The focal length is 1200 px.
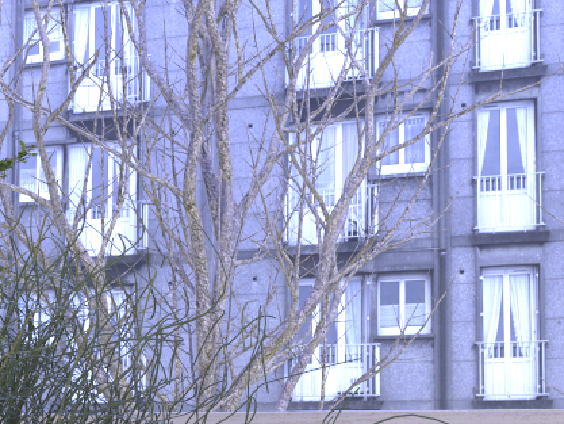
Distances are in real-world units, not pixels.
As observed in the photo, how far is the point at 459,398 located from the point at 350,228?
0.83m

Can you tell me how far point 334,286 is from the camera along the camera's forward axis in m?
3.44

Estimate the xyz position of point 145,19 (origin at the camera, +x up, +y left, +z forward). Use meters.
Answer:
(0.84, 0.59, 5.51)

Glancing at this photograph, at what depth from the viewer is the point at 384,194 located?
4.86 meters

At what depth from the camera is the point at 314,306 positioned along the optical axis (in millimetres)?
3134

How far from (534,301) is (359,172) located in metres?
1.64

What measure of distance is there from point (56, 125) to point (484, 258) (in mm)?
2142

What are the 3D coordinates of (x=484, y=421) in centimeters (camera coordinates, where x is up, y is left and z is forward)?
(-21, -20, 116)

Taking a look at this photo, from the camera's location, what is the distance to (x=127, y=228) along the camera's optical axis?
5.40 metres

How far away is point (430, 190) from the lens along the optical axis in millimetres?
4772

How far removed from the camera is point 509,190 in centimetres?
462

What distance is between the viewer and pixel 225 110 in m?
3.22

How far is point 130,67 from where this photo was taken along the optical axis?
5.51 meters

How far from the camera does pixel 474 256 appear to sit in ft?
15.2

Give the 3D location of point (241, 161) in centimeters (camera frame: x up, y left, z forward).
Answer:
(21, 17, 518)
